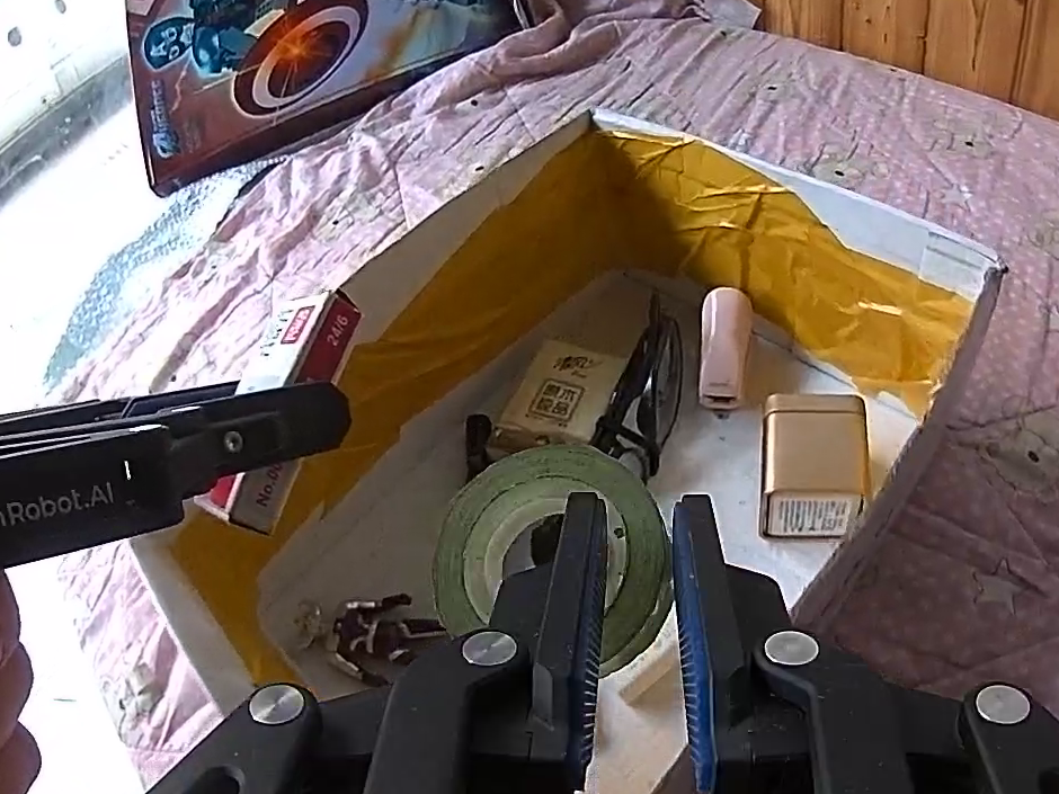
To look directly at the pink stapler, should a person facing the camera head-on turn left or right?
left

If one sentence says the pink stapler is not left of centre and another says the pink stapler is not right of centre, which sentence is wrong, the second or the first?
the second

